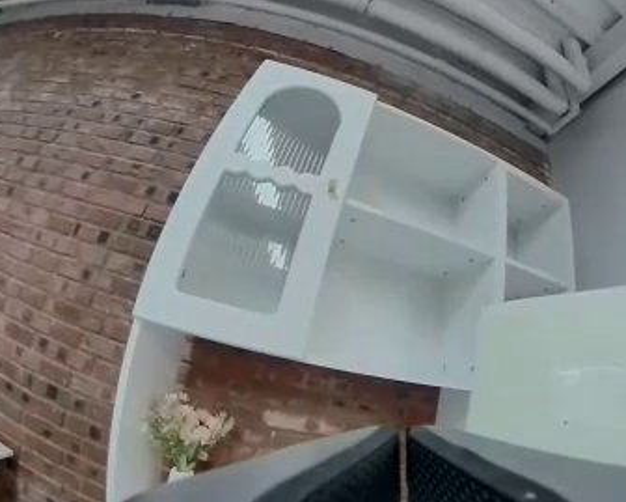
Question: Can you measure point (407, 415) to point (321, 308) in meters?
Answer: ~0.411 m

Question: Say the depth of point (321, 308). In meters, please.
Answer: ~0.739 m

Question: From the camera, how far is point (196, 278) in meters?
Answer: ~0.506 m

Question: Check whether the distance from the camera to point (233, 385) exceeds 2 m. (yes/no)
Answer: No

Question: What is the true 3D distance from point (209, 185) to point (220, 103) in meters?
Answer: ~0.686 m

